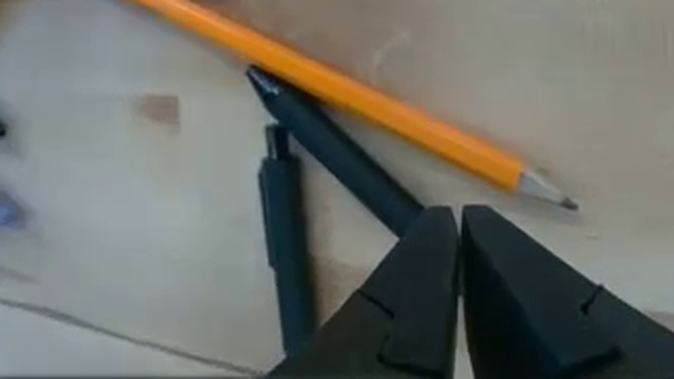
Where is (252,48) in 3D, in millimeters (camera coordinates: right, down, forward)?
(-22, -38, 178)

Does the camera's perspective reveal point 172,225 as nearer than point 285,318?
No

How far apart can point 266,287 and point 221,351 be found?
0.03 meters

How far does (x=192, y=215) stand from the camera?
21.5 cm

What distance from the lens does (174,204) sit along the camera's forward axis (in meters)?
0.22

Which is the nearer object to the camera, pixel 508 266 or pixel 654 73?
pixel 508 266

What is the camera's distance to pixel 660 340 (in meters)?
0.06

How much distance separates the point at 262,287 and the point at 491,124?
0.296ft

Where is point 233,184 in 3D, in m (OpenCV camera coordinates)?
(-0.030, -0.002, 0.202)

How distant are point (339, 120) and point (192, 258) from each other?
0.250 ft

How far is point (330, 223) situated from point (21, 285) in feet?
0.52

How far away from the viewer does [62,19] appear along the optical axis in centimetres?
22.8

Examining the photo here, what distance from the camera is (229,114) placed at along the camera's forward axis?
196 mm

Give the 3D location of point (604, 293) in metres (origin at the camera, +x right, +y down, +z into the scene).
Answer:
(0.030, 0.012, 0.074)

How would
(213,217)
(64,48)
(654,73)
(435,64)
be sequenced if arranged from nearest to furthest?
(654,73) < (435,64) < (213,217) < (64,48)

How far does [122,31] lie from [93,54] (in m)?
0.02

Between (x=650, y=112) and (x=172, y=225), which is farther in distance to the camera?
(x=172, y=225)

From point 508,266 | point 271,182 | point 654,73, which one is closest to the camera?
point 508,266

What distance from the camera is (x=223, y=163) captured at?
202 millimetres

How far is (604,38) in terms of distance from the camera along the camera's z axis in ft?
0.43

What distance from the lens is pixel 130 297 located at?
9.59 inches

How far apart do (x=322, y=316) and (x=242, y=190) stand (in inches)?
1.69

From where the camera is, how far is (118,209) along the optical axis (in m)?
0.23
